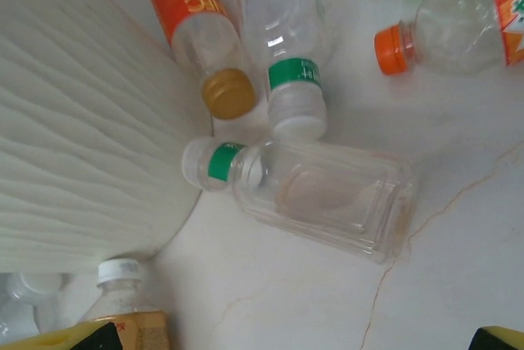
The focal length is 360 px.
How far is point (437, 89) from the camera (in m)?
0.241
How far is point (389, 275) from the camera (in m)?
0.227
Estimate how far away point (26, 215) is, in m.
0.198
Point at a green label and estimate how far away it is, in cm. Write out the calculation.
Location: (289, 70)
Endpoints: (268, 74), (317, 71)
Span in pixels = √((317 - 268)² + (74 - 71)²) = 49 px
True span ≈ 3.4 cm
Distance from the camera = focal length · true span / span in pixels = 360 · 3.4 / 49 = 25.0 cm
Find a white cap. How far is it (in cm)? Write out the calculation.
Location: (297, 108)
Endpoints: (268, 111), (326, 111)
Span in pixels = 326 - 268 = 58 px
True span ≈ 4.0 cm
Distance from the camera = focal length · true span / span in pixels = 360 · 4.0 / 58 = 24.8 cm
